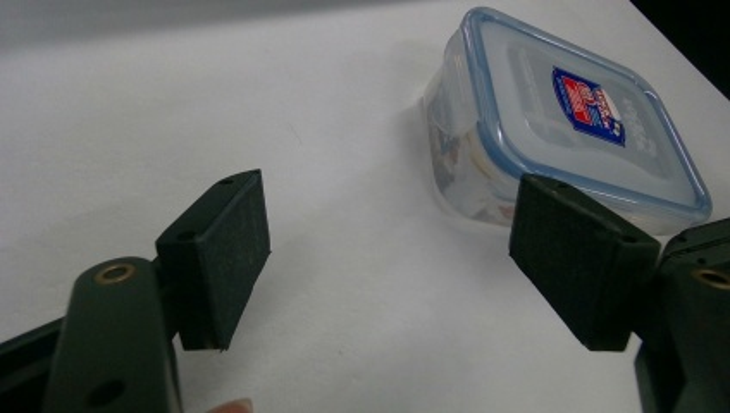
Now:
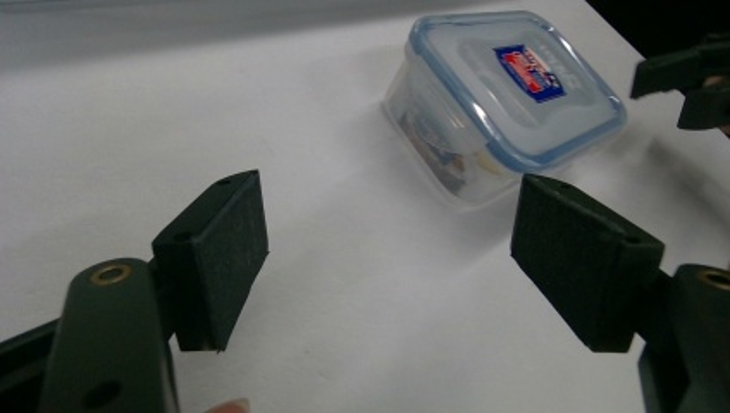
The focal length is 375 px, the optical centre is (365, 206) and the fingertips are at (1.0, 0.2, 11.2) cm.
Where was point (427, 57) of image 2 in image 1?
[468, 38]
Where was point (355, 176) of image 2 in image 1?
[373, 173]
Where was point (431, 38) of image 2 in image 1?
[483, 28]
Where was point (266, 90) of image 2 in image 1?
[293, 74]
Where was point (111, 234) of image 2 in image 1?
[133, 224]
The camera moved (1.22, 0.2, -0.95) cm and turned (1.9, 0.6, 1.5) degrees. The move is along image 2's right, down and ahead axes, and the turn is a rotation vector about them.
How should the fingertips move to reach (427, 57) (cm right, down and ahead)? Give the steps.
Same point in image 1: (468, 38)
Lens distortion: small
Without the rotation = (468, 38) rotated by (-1.9, -0.6, -1.5) degrees = (458, 51)
Parallax in x = 458 - 427 = 31 px
Pixels from centre = 458 - 365 = 93 px
Depth = (focal length · move right - pixels from centre · move ahead) / parallax = (375 · 1.22 - 93 · (-0.95)) / 31 = (457.5 - (-88.35)) / 31 = 545.85 / 31 = 17.6 cm
Right of the camera = (x - centre x) · depth / focal length = (427 - 365) · 17.6 / 375 = 2.9 cm
Down from the camera = (y - centre y) · depth / focal length = (57 - 206) · 17.6 / 375 = -7.0 cm
From the fingertips = (right, down, depth) - fingertips = (2.9, -7.0, 17.6) - (1.0, 0.2, 11.2) = (1.9, -7.2, 6.4) cm
Between the fingers? no
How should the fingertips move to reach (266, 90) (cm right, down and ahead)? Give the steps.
Same point in image 1: (293, 74)
Lens distortion: small
Without the rotation = (293, 74) rotated by (-1.9, -0.6, -1.5) degrees = (286, 90)
Parallax in x = 286 - 266 = 20 px
Pixels from centre = 286 - 365 = -79 px
Depth = (focal length · move right - pixels from centre · move ahead) / parallax = (375 · 1.22 - (-79) · (-0.95)) / 20 = (457.5 - 75.05) / 20 = 382.45 / 20 = 19.1 cm
Right of the camera = (x - centre x) · depth / focal length = (266 - 365) · 19.1 / 375 = -5.0 cm
Down from the camera = (y - centre y) · depth / focal length = (90 - 206) · 19.1 / 375 = -5.9 cm
From the fingertips = (right, down, depth) - fingertips = (-5.0, -5.9, 19.1) - (1.0, 0.2, 11.2) = (-6.0, -6.1, 7.9) cm
Between the fingers? no
